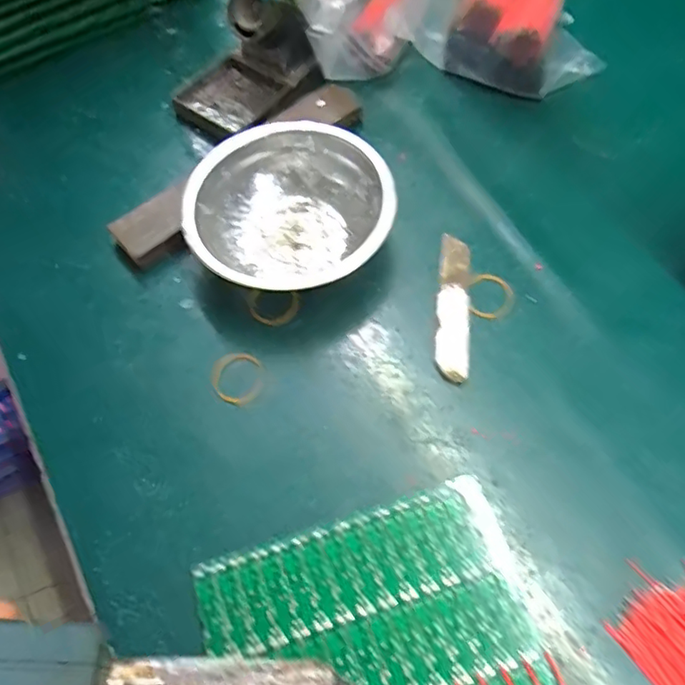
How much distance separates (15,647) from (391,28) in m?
0.44

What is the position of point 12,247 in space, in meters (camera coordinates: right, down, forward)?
(-0.271, -0.079, 0.457)

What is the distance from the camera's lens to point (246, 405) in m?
0.33

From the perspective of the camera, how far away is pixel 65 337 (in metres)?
0.36

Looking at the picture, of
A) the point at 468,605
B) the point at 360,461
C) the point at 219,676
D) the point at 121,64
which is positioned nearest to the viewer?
the point at 219,676

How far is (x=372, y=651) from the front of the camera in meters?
0.26

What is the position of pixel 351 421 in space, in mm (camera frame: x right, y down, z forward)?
(5, 46, 321)

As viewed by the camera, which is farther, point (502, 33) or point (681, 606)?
point (502, 33)

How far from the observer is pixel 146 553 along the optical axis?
0.29m

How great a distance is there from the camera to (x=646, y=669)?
25.9 centimetres

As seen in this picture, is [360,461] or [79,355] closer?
[360,461]

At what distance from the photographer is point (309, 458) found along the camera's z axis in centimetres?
31.1

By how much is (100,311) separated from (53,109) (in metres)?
0.23

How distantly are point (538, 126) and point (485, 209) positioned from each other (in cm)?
8.5

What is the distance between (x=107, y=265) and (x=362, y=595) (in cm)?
27.0

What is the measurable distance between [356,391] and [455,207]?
0.491 feet

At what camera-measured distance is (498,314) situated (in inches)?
13.50

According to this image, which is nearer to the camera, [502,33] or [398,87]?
[502,33]

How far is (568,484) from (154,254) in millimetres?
288

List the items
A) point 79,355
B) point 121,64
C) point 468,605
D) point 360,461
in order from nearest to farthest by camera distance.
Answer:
point 468,605 → point 360,461 → point 79,355 → point 121,64

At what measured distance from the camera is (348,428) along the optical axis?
0.32 metres

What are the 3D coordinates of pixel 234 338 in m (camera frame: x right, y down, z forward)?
(-0.068, -0.002, 0.348)

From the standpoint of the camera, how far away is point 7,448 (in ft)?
2.89
